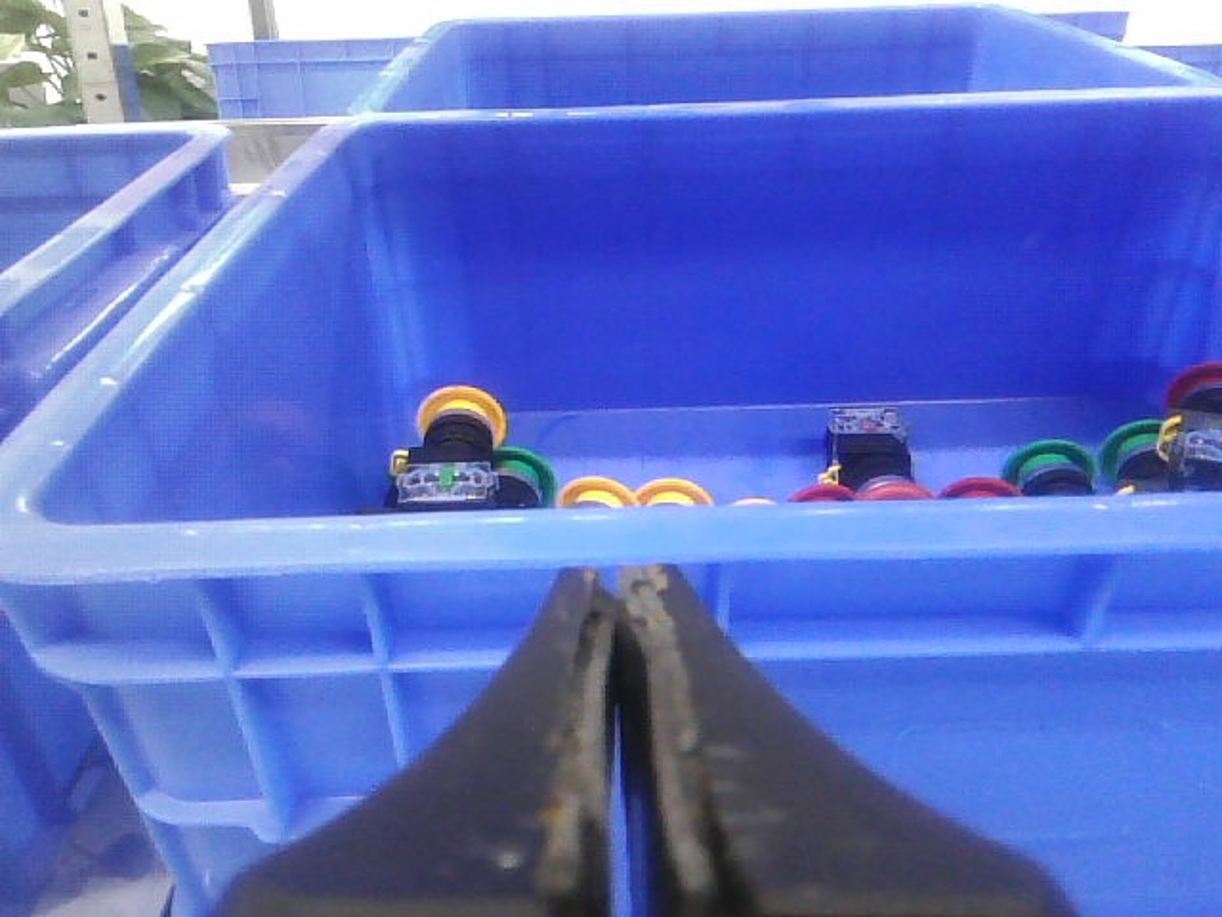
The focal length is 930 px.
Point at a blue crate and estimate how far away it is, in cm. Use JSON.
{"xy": [919, 48], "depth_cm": 72.3}
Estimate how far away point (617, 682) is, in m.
0.108
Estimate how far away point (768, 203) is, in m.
0.450
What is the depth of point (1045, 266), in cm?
47.2
